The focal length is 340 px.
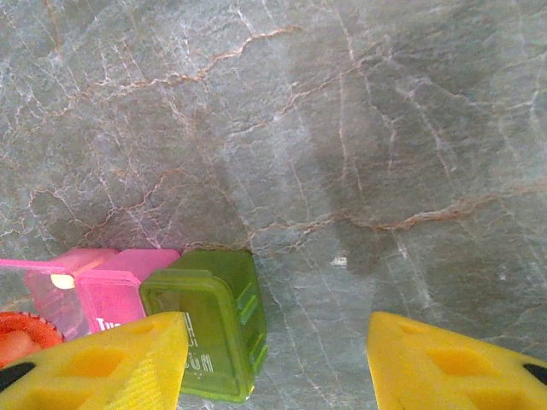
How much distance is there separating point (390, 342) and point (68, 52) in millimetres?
128

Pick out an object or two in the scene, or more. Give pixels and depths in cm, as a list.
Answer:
- green box (209, 330): 9.1 cm
- pink box (111, 285): 10.1 cm

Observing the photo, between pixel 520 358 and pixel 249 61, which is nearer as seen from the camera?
pixel 520 358

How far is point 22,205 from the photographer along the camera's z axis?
0.465 feet

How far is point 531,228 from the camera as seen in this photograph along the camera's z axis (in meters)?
0.077

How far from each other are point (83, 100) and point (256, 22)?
6.7 centimetres

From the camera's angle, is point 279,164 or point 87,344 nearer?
point 87,344

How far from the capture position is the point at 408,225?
0.087m

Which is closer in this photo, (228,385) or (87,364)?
(87,364)

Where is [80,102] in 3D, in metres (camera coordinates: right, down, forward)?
(-0.067, -0.034, 0.113)

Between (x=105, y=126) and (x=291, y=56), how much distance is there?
0.068 m

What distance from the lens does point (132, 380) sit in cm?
6.0

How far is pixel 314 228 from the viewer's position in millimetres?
96

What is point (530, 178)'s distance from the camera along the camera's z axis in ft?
0.242

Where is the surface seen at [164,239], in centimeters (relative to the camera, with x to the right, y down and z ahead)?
(-4.0, 1.3, 11.8)

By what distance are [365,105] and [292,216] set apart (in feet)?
0.120

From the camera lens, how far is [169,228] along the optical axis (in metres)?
0.116

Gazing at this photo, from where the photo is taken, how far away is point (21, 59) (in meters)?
0.116
